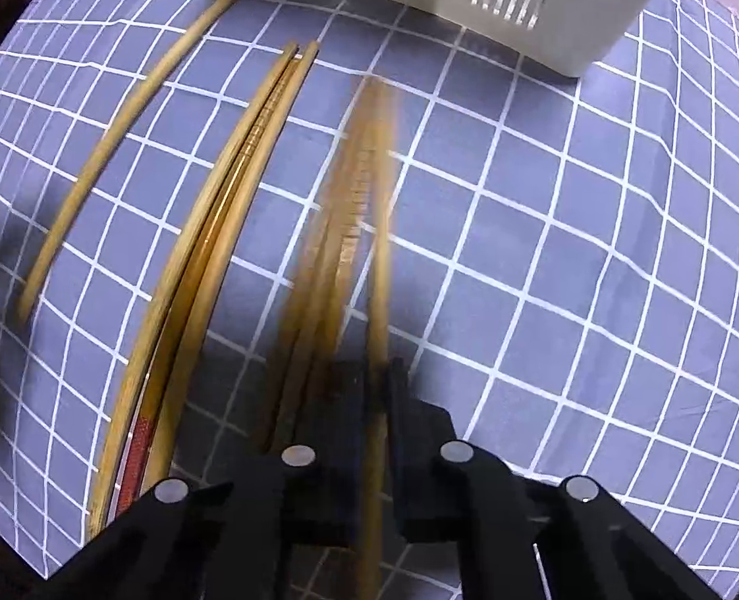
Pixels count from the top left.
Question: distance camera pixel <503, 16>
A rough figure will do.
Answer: About 0.12 m.

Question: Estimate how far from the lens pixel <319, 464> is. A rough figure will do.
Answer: About 0.08 m.

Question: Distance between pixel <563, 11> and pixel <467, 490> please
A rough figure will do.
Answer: About 0.14 m.

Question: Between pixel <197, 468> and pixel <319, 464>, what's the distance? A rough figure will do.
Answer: About 0.08 m.

